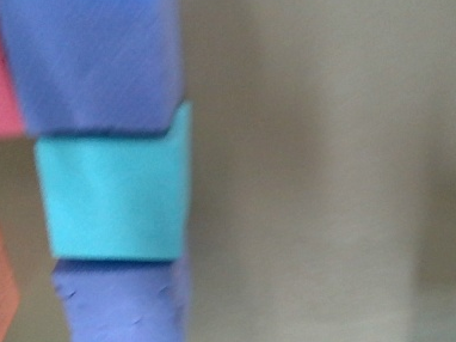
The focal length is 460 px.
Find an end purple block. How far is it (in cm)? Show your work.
Location: (130, 306)
Edges: (66, 312), (187, 308)
Span in pixels = √((187 - 66)² + (312 - 308)²) = 121 px
True span ≈ 6.2 cm
Distance from the camera = focal length · true span / span in pixels = 460 · 6.2 / 121 = 23.6 cm
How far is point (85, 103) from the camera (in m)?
0.182
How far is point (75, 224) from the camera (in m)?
0.210
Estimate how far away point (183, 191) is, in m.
0.212
